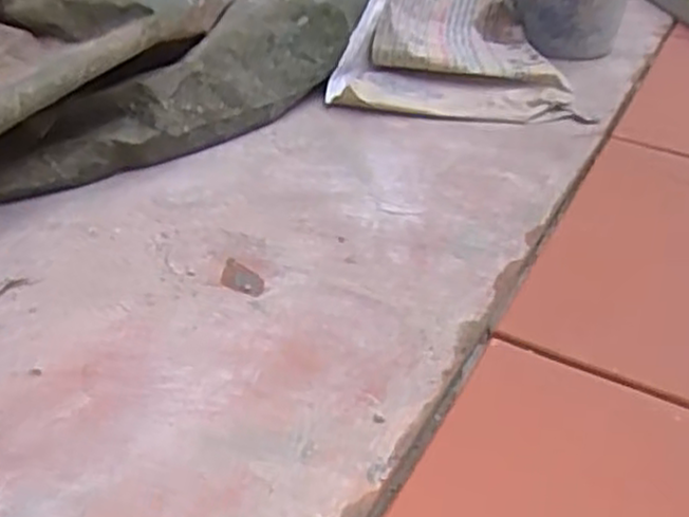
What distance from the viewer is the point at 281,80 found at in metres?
1.17

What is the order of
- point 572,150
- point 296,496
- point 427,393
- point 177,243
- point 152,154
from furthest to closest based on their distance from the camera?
point 572,150
point 152,154
point 177,243
point 427,393
point 296,496

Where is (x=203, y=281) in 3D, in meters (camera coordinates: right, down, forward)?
(-0.148, 0.024, 0.843)

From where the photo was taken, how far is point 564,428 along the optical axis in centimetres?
71.7

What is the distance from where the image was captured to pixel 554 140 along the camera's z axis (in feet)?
3.95

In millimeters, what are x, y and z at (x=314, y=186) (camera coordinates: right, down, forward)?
(-38, -92, 1026)

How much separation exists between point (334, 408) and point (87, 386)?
0.723ft

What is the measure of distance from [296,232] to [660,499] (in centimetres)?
47.9

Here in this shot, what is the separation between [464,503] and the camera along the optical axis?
678mm

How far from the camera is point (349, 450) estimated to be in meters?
0.66

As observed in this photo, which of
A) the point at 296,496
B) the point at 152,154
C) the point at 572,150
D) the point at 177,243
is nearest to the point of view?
the point at 296,496

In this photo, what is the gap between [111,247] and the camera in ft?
2.94

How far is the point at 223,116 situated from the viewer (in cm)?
107.6

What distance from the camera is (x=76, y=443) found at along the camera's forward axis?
2.152 ft

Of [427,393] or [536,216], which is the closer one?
[427,393]

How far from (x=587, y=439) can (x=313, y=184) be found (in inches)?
19.10

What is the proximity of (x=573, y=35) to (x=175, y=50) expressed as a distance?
786 millimetres

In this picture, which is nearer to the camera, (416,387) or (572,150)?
(416,387)

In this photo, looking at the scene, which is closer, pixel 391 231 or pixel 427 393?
pixel 427 393

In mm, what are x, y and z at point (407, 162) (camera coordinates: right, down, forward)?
(87, -132, 1101)

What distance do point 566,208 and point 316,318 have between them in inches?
15.60

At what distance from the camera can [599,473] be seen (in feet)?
2.24

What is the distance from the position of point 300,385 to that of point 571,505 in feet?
0.83
